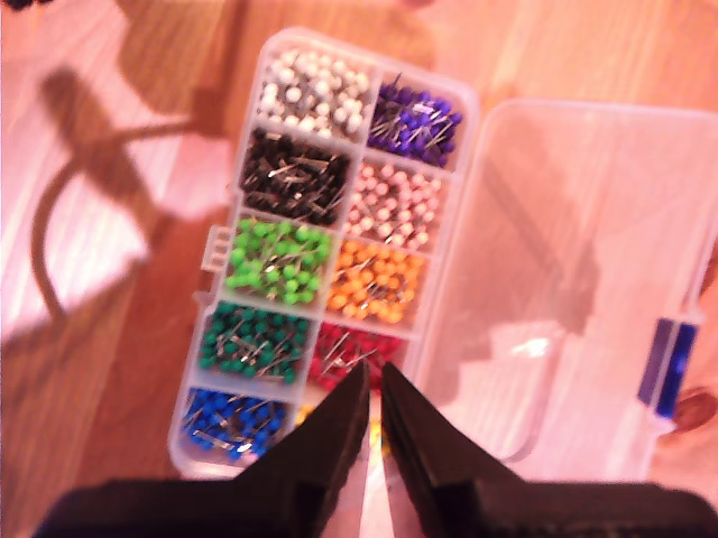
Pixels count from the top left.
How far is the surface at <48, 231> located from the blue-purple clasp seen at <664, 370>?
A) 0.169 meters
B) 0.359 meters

A)

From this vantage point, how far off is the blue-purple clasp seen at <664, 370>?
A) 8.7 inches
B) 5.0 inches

B)

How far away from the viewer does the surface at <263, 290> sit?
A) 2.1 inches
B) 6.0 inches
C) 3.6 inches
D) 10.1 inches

B)

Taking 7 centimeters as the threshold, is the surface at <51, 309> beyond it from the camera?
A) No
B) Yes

B)

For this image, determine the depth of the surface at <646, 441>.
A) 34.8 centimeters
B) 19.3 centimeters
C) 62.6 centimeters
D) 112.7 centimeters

B)

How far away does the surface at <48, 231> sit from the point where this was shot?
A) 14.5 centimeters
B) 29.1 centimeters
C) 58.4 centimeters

A)

